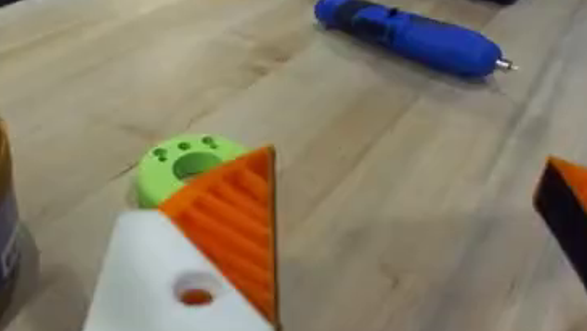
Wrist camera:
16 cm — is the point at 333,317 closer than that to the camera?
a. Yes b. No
b. No
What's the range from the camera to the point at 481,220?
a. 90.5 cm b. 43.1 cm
b. 43.1 cm
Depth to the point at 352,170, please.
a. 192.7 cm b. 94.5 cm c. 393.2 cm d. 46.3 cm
d. 46.3 cm
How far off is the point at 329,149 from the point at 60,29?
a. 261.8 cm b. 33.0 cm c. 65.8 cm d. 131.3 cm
b. 33.0 cm
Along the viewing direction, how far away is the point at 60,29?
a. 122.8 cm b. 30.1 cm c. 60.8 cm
c. 60.8 cm
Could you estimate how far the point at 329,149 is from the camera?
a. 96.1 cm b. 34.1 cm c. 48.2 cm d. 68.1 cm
c. 48.2 cm
